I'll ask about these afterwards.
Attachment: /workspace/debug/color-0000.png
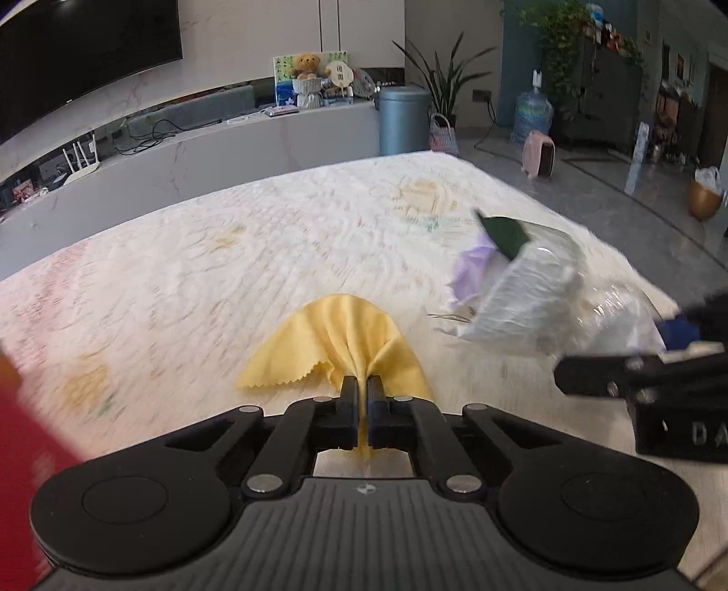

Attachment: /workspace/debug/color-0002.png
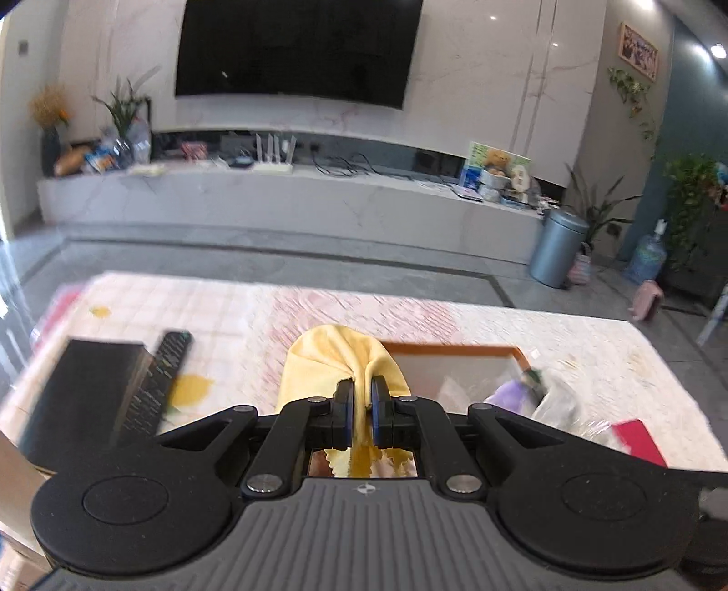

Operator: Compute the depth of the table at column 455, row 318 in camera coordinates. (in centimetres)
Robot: Around 54.5 centimetres
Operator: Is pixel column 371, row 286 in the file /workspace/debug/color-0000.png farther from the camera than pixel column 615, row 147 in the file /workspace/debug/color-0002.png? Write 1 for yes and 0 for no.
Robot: 0
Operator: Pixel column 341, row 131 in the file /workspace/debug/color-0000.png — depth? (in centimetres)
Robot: Around 148.2 centimetres
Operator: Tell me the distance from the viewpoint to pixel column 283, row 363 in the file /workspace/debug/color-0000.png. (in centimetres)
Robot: Around 16.3 centimetres
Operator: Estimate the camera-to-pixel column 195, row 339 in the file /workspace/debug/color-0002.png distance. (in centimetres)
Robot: Around 40.6 centimetres
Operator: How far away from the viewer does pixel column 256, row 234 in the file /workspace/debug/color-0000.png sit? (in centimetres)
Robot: Around 29.7 centimetres
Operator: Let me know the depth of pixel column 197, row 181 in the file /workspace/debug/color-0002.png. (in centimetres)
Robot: Around 145.9 centimetres
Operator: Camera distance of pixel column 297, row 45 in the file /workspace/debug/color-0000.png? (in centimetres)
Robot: Around 131.5 centimetres
